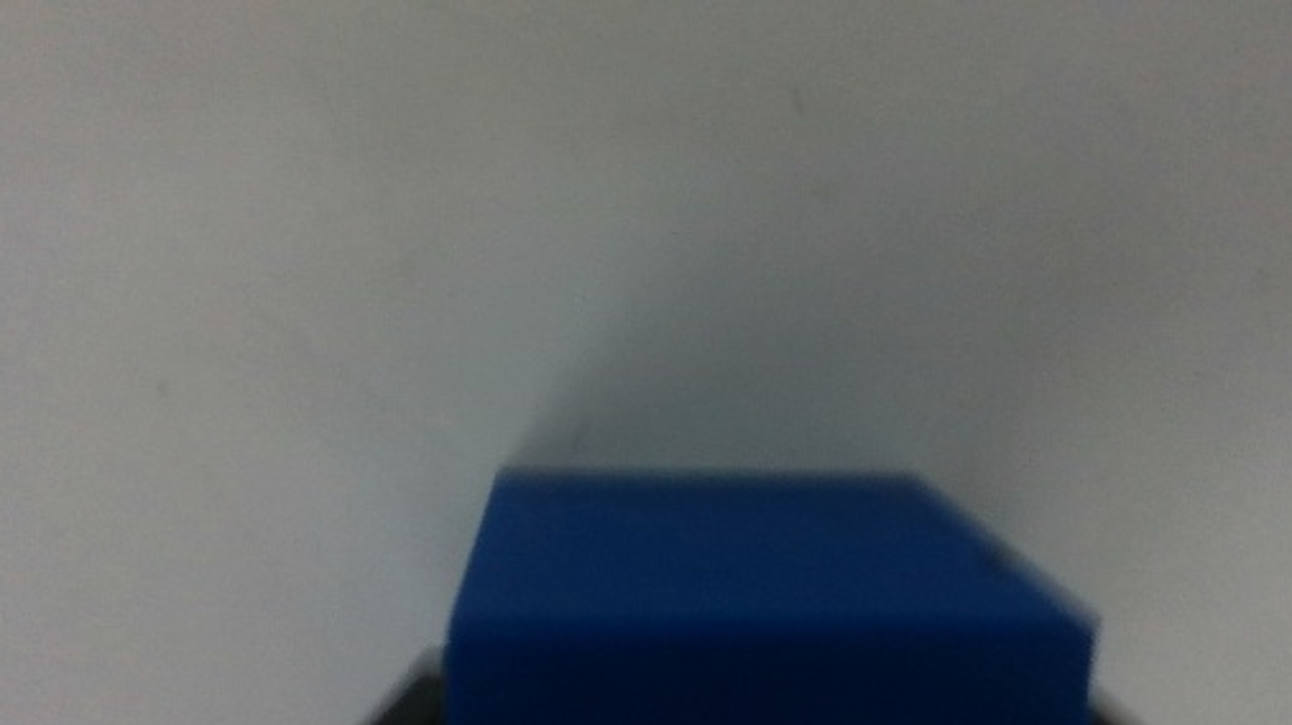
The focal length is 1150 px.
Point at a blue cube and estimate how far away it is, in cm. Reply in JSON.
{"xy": [769, 672], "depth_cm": 9.4}
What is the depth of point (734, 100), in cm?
13.6
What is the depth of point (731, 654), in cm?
9.4
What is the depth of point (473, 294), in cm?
13.6
